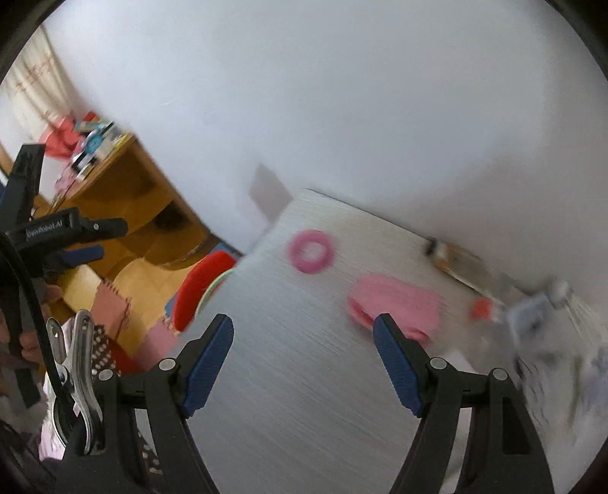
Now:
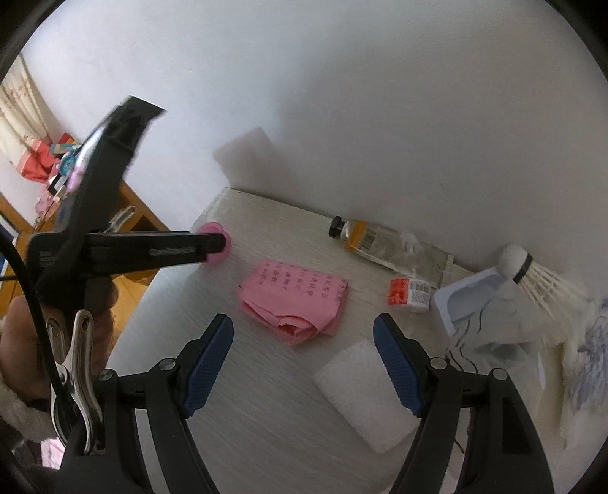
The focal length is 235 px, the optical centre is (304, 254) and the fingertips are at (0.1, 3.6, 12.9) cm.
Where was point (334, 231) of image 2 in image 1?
[428, 251]
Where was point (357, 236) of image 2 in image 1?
[450, 258]
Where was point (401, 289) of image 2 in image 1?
[487, 308]
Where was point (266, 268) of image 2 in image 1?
[372, 280]
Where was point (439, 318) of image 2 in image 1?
[511, 333]
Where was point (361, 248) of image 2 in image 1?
[452, 269]
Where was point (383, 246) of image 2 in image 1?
[467, 268]
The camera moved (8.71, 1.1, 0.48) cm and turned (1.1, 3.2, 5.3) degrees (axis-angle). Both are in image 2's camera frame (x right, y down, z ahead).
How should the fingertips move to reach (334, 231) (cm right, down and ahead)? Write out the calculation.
In image 1: (428, 251)
Lens distortion: too large to triangulate
Depth: about 20.7 cm
Right of the camera = (x - centre x) * depth / focal length = (334 - 304) * 20.7 / 235 = 2.6 cm
Down from the camera = (y - centre y) * depth / focal length = (231 - 254) * 20.7 / 235 = -2.0 cm
From the fingertips = (right, down, depth) - fingertips = (2.6, -2.0, 20.7) - (0.1, 3.6, 12.9) = (2.5, -5.6, 7.8) cm
Would the fingertips close on that exact spot? no
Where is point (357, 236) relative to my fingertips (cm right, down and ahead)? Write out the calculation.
In image 1: (450, 258)
Lens distortion: too large to triangulate
Depth: about 19.8 cm
Right of the camera: about 4.6 cm
Down from the camera: about -1.6 cm
From the fingertips = (right, down, depth) - fingertips = (4.6, -1.6, 19.8) - (0.1, 3.6, 12.9) = (4.5, -5.2, 6.9) cm
Would the fingertips close on that exact spot? no
